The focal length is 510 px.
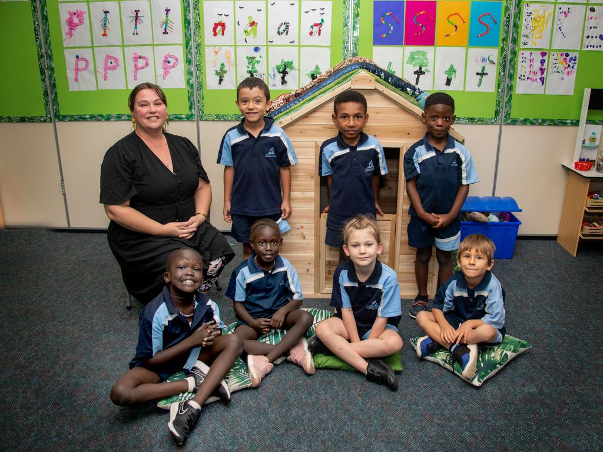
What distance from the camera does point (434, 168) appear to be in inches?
120

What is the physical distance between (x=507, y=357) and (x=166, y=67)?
133 inches

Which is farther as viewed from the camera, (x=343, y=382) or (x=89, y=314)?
(x=89, y=314)

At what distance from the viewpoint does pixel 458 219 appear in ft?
10.6

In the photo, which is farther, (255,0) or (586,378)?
(255,0)

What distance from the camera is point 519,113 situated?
4246 millimetres

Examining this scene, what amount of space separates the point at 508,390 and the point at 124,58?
3.76m

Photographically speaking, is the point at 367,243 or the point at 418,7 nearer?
the point at 367,243

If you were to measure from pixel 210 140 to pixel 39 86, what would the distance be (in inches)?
61.1

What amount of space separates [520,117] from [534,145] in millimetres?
277

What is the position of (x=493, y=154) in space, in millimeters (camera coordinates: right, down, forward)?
(1630, -606, 4359)

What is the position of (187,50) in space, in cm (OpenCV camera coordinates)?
(-94, -144, 422)

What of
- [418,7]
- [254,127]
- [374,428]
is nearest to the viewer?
[374,428]

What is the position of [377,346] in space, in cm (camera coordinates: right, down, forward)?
(39, 61, 260)

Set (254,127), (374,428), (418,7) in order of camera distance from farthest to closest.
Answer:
(418,7)
(254,127)
(374,428)

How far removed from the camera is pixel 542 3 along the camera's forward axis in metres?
4.04

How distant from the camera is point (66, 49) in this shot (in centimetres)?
433

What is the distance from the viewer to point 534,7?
4035 mm

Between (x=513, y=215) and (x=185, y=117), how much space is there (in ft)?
9.49

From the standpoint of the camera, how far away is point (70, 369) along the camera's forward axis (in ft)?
8.84

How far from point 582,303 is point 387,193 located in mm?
1469

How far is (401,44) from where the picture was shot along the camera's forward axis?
407 centimetres

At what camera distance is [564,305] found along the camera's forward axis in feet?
11.0
